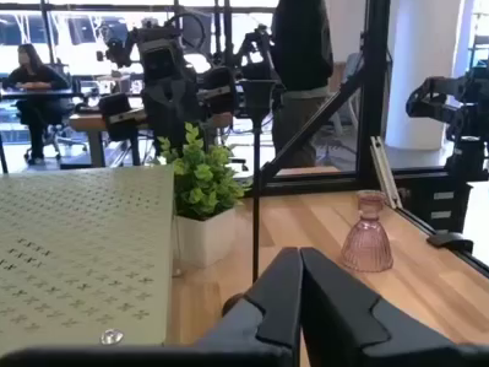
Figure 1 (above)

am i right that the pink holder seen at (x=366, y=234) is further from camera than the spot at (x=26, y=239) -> Yes.
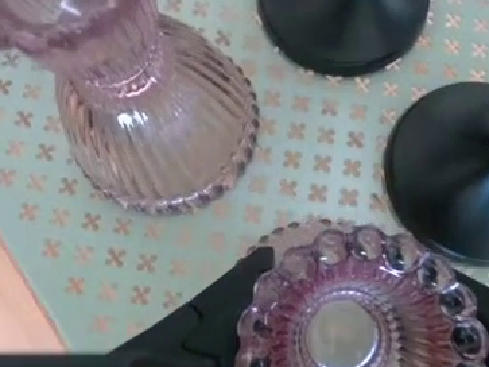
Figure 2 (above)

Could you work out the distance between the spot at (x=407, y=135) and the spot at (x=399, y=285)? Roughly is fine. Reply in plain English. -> Straight-line distance, the spot at (x=407, y=135) to the spot at (x=399, y=285): 3 inches.
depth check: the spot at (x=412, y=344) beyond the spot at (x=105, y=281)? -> No.
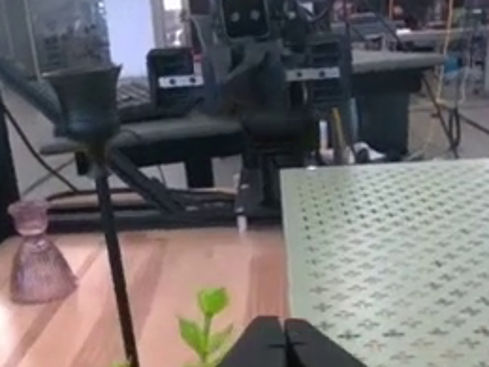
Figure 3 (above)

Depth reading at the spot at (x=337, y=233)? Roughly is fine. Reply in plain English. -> The depth of the spot at (x=337, y=233) is 12 inches.
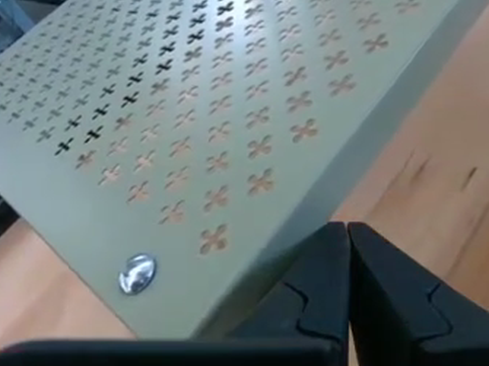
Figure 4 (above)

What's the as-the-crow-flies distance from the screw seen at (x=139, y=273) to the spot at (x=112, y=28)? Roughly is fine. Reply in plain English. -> The vector from the screw seen at (x=139, y=273) to the spot at (x=112, y=28) has a length of 5 inches.
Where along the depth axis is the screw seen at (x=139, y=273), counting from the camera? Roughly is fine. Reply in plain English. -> The distance between the lens and the screw seen at (x=139, y=273) is 4 inches.
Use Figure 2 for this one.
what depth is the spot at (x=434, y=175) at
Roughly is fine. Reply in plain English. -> The spot at (x=434, y=175) appears at a camera distance of 6 inches.
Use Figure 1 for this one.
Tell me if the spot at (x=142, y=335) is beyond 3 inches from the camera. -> Yes.
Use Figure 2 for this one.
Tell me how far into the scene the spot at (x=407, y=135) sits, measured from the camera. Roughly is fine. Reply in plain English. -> Seen from the camera, the spot at (x=407, y=135) lies at a depth of 6 inches.
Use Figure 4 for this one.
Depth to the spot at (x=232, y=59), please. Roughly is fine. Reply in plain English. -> Looking through the camera, the spot at (x=232, y=59) is about 6 inches away.
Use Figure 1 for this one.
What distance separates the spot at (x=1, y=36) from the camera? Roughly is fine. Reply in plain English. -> Along the camera's viewing axis, the spot at (x=1, y=36) is 142 inches out.
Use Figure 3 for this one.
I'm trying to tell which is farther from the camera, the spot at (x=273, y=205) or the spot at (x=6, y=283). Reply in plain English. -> Of the spot at (x=273, y=205) and the spot at (x=6, y=283), the more remote from the camera is the spot at (x=273, y=205).
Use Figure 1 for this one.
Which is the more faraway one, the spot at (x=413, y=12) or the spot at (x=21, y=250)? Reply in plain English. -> Of the pair the spot at (x=413, y=12) and the spot at (x=21, y=250), the one farther out is the spot at (x=413, y=12).
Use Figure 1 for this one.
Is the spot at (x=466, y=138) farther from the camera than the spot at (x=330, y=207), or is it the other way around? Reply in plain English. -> Given the spot at (x=466, y=138) and the spot at (x=330, y=207), the farther one from the lens is the spot at (x=466, y=138).
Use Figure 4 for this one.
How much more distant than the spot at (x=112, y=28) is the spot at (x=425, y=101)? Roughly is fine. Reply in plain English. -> From the viewpoint, the spot at (x=425, y=101) is farther than the spot at (x=112, y=28) by approximately 3 inches.
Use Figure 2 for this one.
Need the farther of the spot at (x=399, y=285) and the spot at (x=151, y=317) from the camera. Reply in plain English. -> Of the spot at (x=399, y=285) and the spot at (x=151, y=317), the more remote from the camera is the spot at (x=151, y=317).
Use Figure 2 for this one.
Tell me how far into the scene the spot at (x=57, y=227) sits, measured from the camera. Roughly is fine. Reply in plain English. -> The camera depth at the spot at (x=57, y=227) is 6 inches.
